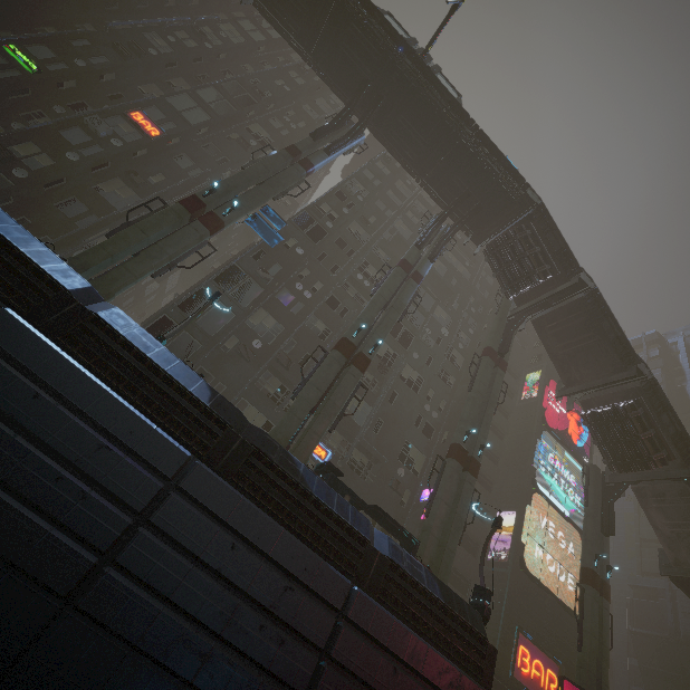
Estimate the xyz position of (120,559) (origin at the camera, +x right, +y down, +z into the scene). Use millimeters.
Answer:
(-5062, 4835, 8162)

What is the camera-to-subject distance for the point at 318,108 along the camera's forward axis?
39.3 meters

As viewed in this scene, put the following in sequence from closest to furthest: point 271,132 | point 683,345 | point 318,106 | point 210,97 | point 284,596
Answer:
1. point 284,596
2. point 210,97
3. point 271,132
4. point 318,106
5. point 683,345

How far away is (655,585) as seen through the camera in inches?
1692

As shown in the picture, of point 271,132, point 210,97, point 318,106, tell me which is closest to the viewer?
point 210,97

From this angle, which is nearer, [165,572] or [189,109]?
[165,572]

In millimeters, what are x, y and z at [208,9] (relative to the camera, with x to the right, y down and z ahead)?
(-13574, -33360, 35346)

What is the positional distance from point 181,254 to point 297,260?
1135 centimetres

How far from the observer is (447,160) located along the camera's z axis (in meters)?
26.3

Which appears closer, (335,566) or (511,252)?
(335,566)

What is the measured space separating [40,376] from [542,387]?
139 ft

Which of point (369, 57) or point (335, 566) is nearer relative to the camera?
point (335, 566)

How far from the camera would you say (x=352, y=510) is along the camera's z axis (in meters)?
12.5

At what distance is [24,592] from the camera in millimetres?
7390

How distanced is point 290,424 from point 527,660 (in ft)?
83.2

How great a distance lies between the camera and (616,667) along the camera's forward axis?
4325 cm

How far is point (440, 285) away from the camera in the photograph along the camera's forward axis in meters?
39.4

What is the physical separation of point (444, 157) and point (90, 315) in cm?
2533

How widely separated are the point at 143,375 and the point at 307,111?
1505 inches

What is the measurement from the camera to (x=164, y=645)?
8.01m

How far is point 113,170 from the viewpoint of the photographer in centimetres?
2382

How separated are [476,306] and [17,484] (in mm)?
40002

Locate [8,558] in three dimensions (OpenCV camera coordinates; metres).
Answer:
(-6.75, 4.29, 7.30)
